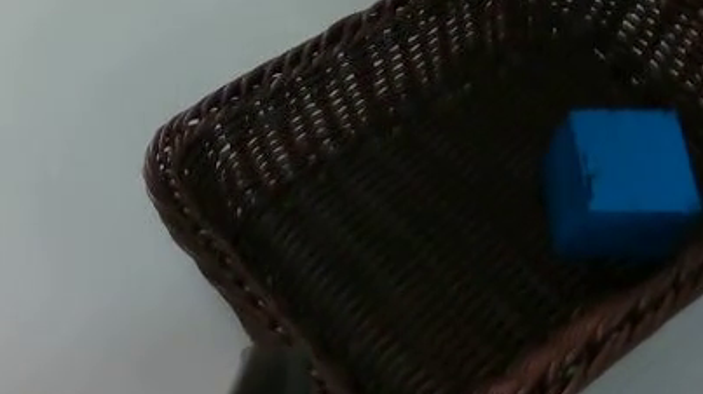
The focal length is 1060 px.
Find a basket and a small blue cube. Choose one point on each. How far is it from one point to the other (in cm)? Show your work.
Basket: pixel (353, 189), depth ≈ 51.6 cm
Small blue cube: pixel (621, 185), depth ≈ 45.9 cm
Gap across the image ≈ 11.1 cm
Depth gap = 51.6 - 45.9 = 5.7 cm
Total distance = sqrt(gap across the image^2 + depth gap^2) = sqrt(11.1^2 + 5.7^2) = 12.5 cm
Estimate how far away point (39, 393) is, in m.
0.462
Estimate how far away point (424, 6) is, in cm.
51.6
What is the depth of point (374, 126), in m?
0.532
